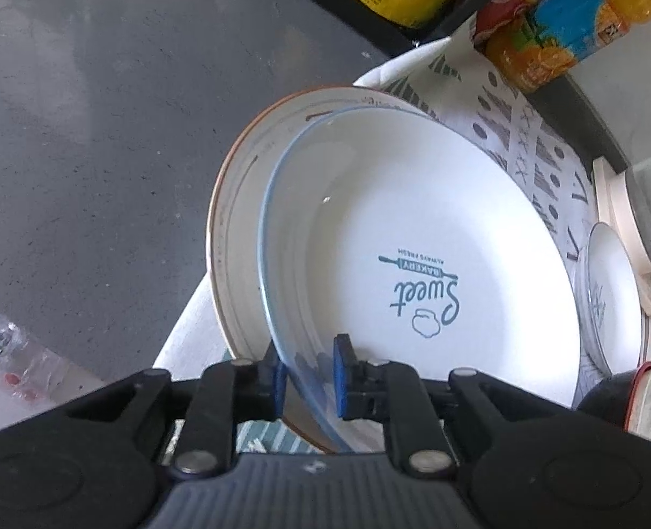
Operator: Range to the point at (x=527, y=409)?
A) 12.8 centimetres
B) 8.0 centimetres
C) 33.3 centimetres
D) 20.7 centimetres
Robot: B) 8.0 centimetres
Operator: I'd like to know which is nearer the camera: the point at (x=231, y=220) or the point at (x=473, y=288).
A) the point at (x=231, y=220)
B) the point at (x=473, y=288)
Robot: A) the point at (x=231, y=220)
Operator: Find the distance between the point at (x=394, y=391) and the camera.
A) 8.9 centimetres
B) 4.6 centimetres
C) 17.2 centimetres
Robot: A) 8.9 centimetres
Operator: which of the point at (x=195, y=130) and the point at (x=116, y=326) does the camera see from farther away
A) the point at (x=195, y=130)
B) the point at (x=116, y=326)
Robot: A) the point at (x=195, y=130)
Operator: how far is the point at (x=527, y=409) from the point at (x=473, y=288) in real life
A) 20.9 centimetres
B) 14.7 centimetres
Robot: B) 14.7 centimetres
